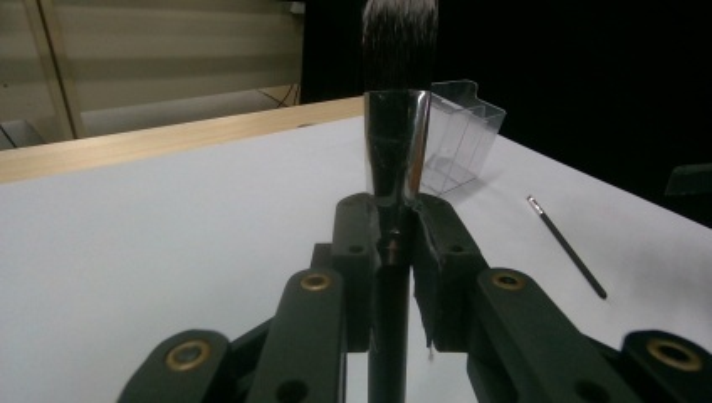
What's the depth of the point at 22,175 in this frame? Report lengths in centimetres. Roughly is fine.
From the lens, the point at 22,175 is about 32 cm away.
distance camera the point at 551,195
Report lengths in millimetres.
The estimated depth of the point at 551,195 from the camera is 441 mm.
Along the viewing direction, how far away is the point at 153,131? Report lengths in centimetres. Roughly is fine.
The camera sees the point at 153,131 at a depth of 42 cm.
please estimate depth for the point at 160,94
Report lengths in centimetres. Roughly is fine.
From where the picture was taken, the point at 160,94 is about 142 cm away.
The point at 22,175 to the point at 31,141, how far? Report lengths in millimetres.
distance from the point at 22,175 to the point at 31,141 is roughly 1305 mm
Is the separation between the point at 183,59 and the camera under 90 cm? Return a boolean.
False
